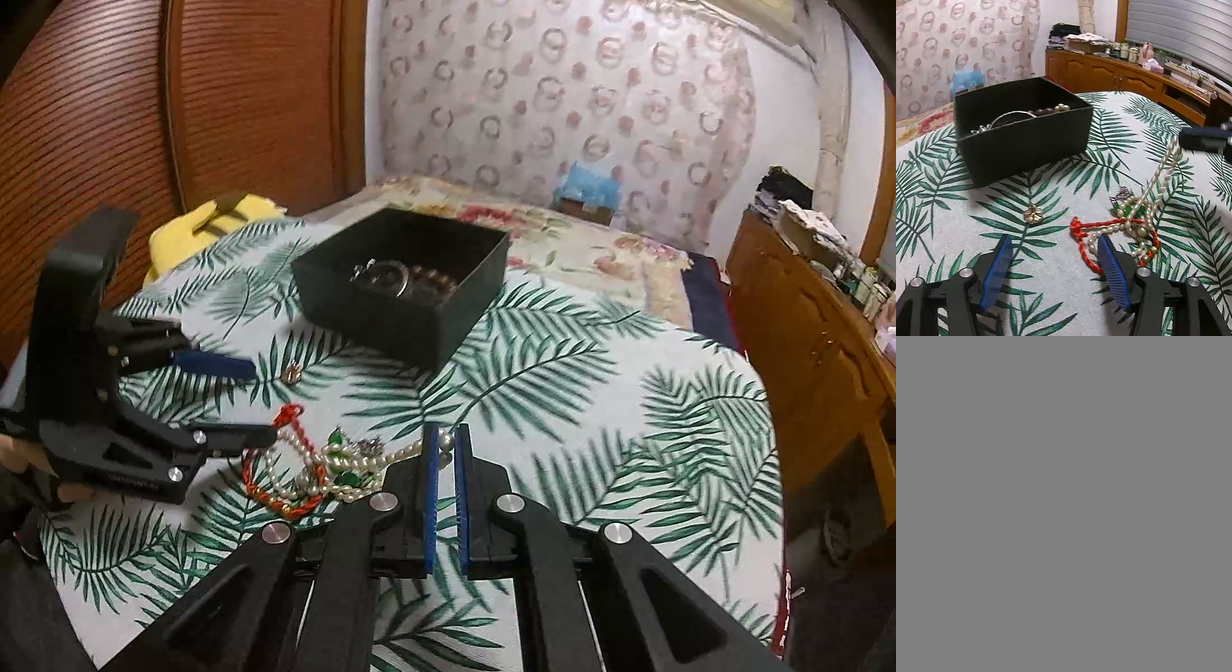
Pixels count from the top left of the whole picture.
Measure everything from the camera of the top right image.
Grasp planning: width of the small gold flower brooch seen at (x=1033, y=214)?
16 mm

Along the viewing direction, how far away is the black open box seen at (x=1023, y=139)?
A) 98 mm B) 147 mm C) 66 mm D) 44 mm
B)

